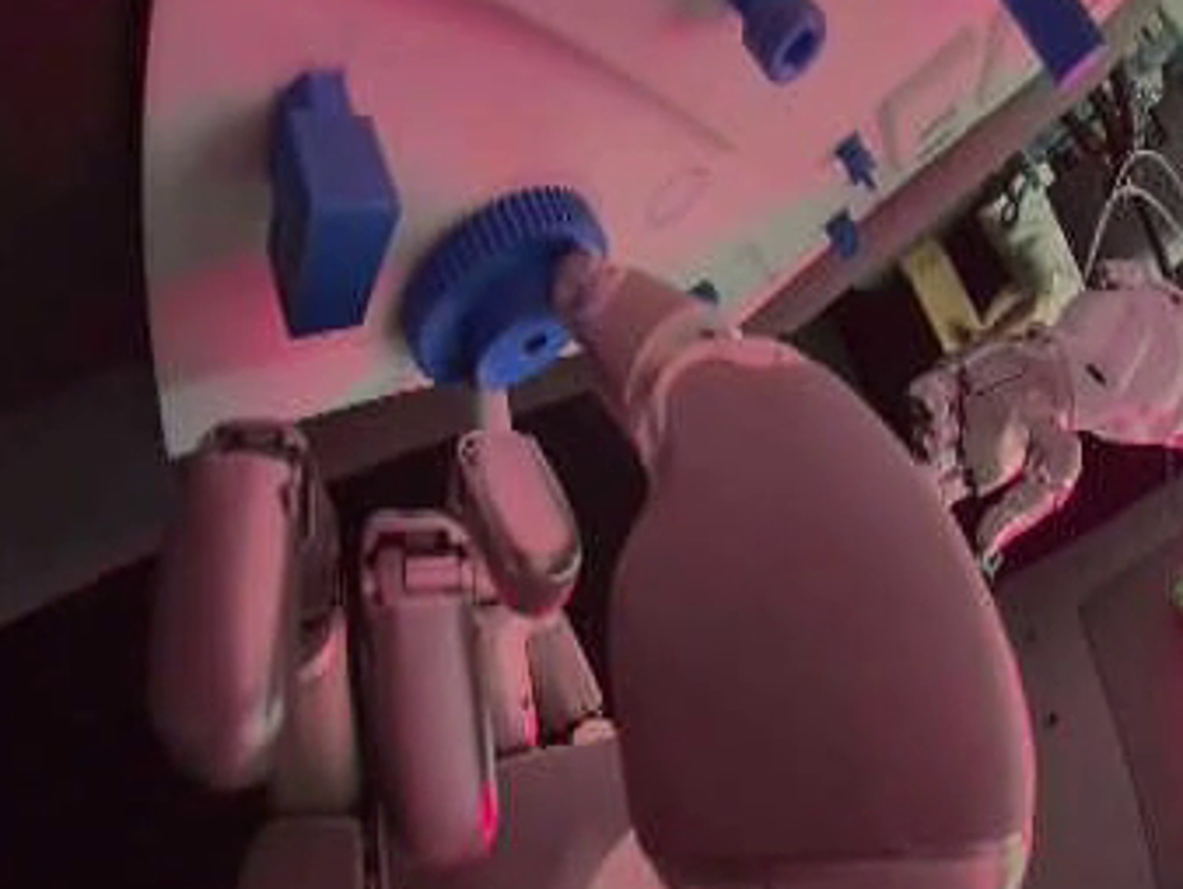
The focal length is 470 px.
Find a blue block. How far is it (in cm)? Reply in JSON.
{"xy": [334, 204], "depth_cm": 5.0}
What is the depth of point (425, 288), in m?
0.107
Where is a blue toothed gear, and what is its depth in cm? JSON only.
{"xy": [481, 306], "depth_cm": 11.5}
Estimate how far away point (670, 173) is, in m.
0.136
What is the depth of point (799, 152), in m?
0.168
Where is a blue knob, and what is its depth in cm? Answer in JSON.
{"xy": [785, 29], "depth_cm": 6.3}
